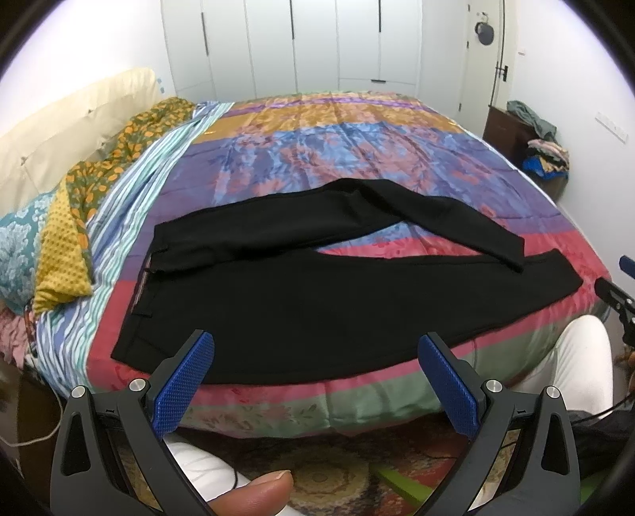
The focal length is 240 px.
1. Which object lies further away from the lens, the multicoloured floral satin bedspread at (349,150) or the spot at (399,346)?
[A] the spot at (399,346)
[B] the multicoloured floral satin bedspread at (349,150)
B
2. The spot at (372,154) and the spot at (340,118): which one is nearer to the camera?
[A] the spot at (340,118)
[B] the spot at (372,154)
B
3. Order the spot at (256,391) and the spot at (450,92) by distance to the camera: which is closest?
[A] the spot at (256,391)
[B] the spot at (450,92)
A
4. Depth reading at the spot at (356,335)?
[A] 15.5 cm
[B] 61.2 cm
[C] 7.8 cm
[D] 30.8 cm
D
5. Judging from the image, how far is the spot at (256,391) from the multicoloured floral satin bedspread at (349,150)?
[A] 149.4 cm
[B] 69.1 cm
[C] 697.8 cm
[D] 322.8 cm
B
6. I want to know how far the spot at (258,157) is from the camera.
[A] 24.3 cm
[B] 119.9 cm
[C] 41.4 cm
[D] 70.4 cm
D
